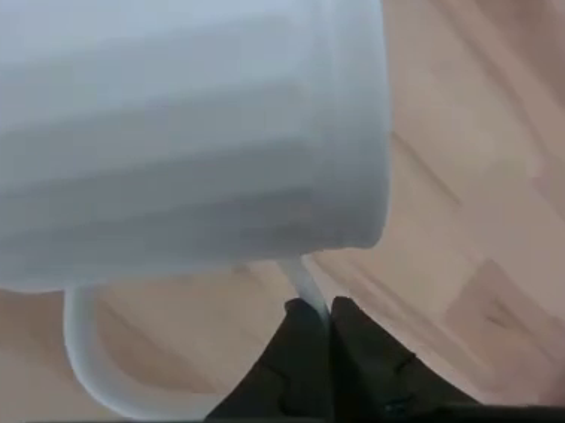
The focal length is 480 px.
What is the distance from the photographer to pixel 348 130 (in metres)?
0.075

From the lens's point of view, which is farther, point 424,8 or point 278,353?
point 424,8

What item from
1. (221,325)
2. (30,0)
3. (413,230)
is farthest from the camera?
(413,230)

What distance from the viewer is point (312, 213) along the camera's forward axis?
82 millimetres

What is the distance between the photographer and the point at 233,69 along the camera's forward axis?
71mm

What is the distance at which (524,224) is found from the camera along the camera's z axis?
0.266 meters

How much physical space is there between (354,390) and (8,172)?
0.208 ft

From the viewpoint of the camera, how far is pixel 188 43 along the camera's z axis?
0.070 meters

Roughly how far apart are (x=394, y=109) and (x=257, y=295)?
0.113m

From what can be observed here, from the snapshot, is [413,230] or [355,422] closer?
[355,422]

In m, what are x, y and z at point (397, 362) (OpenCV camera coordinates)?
(0.017, 0.023, 0.073)

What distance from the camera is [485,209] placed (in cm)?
25.9

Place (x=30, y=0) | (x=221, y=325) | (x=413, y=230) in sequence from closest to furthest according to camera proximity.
(x=30, y=0), (x=221, y=325), (x=413, y=230)

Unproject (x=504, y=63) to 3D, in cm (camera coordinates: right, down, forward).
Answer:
(11.5, -7.7, 25.7)

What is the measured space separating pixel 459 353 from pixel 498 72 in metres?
0.150

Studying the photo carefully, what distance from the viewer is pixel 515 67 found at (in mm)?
259

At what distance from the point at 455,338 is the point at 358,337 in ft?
0.649

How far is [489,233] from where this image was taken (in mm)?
261

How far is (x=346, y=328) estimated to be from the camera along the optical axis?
8.7 centimetres

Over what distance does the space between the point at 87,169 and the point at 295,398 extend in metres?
0.047

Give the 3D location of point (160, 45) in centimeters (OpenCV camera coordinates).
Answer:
(-1.8, -2.4, 7.0)

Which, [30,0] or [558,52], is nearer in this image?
[30,0]
